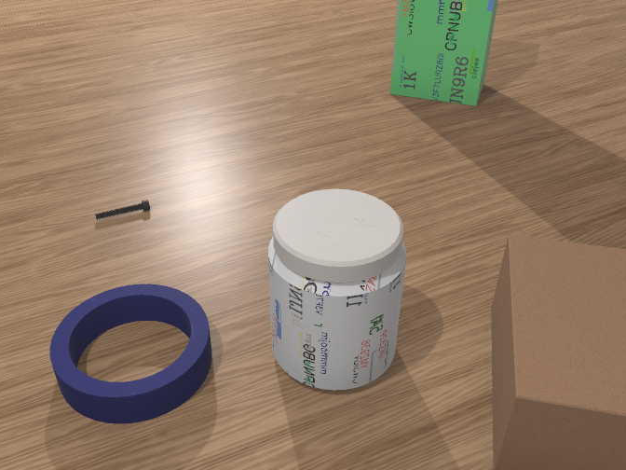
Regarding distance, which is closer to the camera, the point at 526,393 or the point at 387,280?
the point at 526,393

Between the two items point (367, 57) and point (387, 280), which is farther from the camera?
point (367, 57)

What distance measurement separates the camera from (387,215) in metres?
0.383

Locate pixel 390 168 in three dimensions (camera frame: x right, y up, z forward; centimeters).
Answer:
(7.3, 6.2, 62.4)

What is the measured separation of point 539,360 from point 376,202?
12.5 cm

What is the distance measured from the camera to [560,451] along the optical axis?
0.342 metres

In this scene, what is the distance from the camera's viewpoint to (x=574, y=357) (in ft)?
1.135

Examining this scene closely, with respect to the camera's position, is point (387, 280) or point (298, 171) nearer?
point (387, 280)

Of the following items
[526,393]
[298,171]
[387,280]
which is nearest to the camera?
[526,393]

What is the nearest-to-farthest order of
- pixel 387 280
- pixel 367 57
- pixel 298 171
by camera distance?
pixel 387 280, pixel 298 171, pixel 367 57

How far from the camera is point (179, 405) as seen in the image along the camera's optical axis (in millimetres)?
398

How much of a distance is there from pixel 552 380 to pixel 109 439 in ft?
0.805

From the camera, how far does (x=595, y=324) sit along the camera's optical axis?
0.366m

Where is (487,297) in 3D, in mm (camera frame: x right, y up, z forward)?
(125, -45, 481)

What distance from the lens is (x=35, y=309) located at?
465 millimetres

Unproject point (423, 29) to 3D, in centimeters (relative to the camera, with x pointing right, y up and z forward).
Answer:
(11.6, 21.6, 69.9)

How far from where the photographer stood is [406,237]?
537mm

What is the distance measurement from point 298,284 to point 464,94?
44.0cm

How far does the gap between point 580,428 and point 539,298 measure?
7.9 centimetres

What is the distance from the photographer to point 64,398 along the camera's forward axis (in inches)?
15.75

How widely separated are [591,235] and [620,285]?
0.523ft

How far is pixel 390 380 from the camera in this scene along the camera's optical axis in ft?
1.370

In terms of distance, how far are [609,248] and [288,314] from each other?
20.6 centimetres
